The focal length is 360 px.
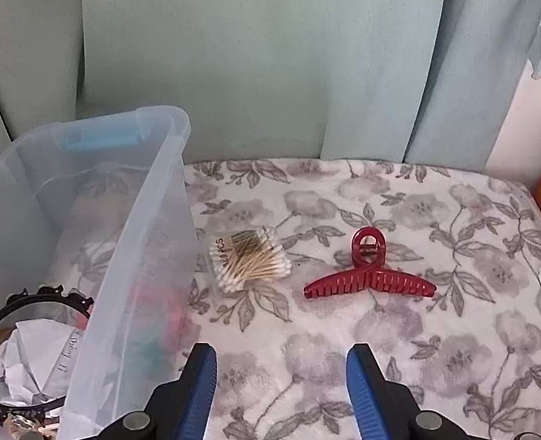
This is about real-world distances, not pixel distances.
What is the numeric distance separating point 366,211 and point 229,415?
27.2cm

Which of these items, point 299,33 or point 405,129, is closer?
point 299,33

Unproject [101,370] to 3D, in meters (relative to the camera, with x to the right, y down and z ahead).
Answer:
(-0.080, 0.068, 0.143)

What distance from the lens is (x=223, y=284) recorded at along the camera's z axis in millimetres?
334

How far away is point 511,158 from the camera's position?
43.4 centimetres

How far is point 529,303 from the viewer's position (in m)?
0.310

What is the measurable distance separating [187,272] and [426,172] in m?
0.332

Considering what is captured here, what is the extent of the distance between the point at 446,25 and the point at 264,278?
12.78 inches

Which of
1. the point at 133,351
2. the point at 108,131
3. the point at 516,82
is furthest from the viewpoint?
the point at 516,82

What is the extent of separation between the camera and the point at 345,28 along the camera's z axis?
31.0 cm

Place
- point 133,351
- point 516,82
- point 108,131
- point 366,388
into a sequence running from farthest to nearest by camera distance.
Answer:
1. point 516,82
2. point 108,131
3. point 133,351
4. point 366,388

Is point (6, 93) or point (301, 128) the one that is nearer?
point (6, 93)

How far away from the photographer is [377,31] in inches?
11.87

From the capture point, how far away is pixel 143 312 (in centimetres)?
23.3

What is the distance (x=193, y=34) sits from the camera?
31.7cm

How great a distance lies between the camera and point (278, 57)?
0.352 meters

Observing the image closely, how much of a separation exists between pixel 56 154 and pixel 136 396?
256 millimetres

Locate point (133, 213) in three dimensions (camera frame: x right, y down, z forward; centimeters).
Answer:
(-8.3, -0.5, 20.8)

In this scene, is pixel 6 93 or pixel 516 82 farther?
pixel 516 82

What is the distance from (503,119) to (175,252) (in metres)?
0.434

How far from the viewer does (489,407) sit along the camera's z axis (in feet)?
0.800

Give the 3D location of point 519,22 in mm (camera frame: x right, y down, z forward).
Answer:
(259, -220, 270)

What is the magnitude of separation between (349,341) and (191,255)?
177 millimetres
